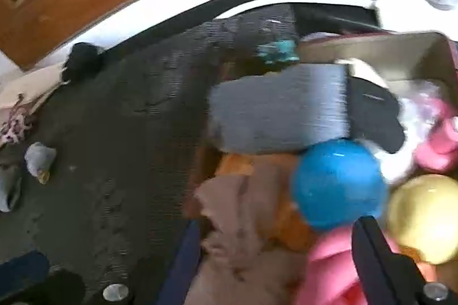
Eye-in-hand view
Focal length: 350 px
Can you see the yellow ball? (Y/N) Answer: Y
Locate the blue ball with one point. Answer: x=338, y=184
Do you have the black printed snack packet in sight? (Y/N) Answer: N
